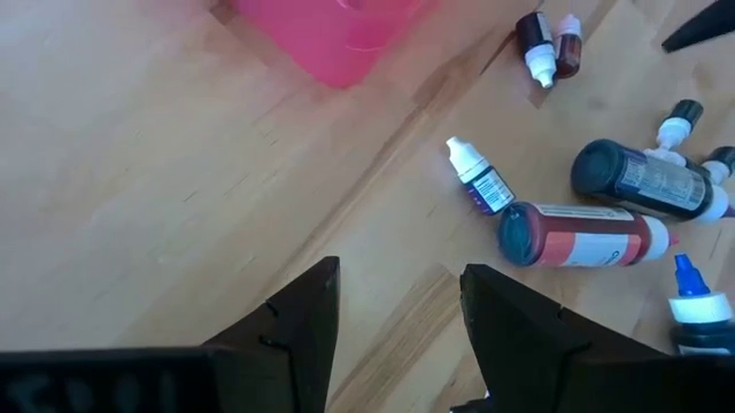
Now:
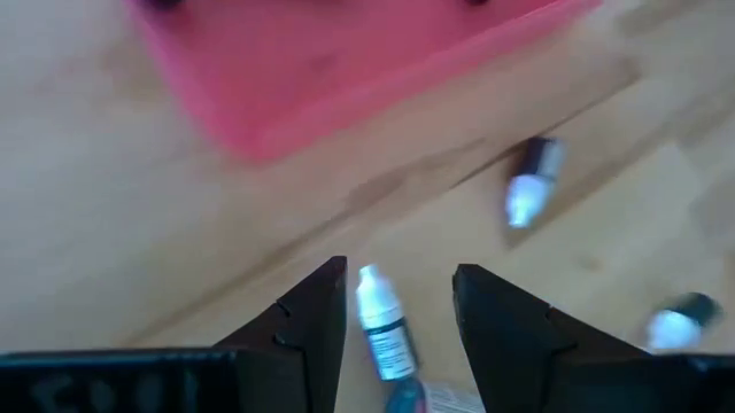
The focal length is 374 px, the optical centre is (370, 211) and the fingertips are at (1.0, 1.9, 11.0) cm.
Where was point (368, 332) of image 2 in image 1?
[470, 183]
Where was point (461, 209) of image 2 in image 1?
[495, 86]
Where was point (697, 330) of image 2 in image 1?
[691, 125]
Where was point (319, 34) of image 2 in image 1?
out of view
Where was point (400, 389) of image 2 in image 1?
[506, 215]
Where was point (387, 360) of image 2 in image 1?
[492, 196]
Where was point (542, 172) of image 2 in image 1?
[545, 39]
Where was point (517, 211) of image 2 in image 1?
[542, 74]
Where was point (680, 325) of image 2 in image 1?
[679, 125]
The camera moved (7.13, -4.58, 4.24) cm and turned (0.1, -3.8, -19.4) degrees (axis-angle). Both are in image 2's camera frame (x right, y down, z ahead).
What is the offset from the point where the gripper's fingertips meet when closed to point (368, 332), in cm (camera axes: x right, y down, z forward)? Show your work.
Match in image 1: (470, 183)
Lens distortion: small
With the camera's turn undone = (470, 183) rotated by (-0.1, 3.8, 19.4) degrees = (500, 223)
Parallax in x = 500 - 368 = 132 px
Pixels from centre = 500 - 370 = 130 px
Depth = (focal length · move right - pixels from centre · move ahead) / parallax = (374 · 7.13 - 130 · 4.24) / 132 = (2666.62 - 551.2) / 132 = 2115.42 / 132 = 16.0 cm
Right of the camera = (x - centre x) · depth / focal length = (368 - 370) · 16.0 / 374 = -0.1 cm
Down from the camera = (y - centre y) · depth / focal length = (332 - 211) · 16.0 / 374 = 5.2 cm
From the fingertips = (right, down, depth) - fingertips = (-0.1, 5.2, 16.0) - (1.0, 1.9, 11.0) = (-1.1, 3.3, 5.0) cm
Would closing now pinch that exact spot? no
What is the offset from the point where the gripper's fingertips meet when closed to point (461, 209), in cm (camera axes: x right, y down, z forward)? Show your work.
Match in image 1: (495, 86)
Lens distortion: small
With the camera's turn undone = (495, 86) rotated by (-0.1, 3.8, 19.4) degrees = (558, 137)
Parallax in x = 558 - 461 = 97 px
Pixels from centre = 558 - 370 = 188 px
Depth = (focal length · move right - pixels from centre · move ahead) / parallax = (374 · 7.13 - 188 · 4.24) / 97 = (2666.62 - 797.12) / 97 = 1869.5 / 97 = 19.3 cm
Right of the camera = (x - centre x) · depth / focal length = (461 - 370) · 19.3 / 374 = 4.7 cm
Down from the camera = (y - centre y) · depth / focal length = (209 - 211) · 19.3 / 374 = -0.1 cm
From the fingertips = (right, down, depth) - fingertips = (4.7, -0.1, 19.3) - (1.0, 1.9, 11.0) = (3.7, -2.0, 8.3) cm
Would closing now pinch that exact spot? no
